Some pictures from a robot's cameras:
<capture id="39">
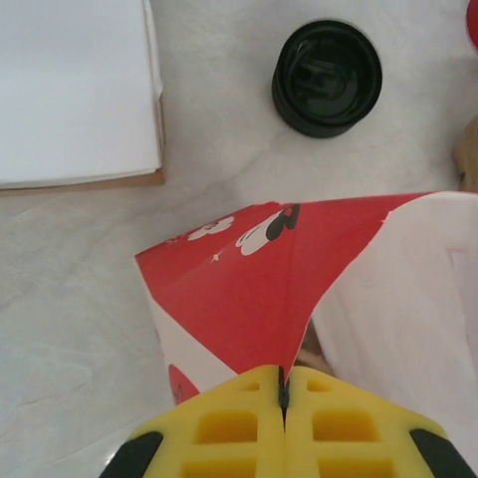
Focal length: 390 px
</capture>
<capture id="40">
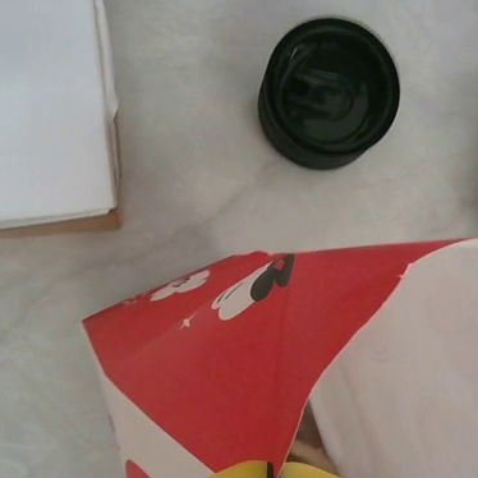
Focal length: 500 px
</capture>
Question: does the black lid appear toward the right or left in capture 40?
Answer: right

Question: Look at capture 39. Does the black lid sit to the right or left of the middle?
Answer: right

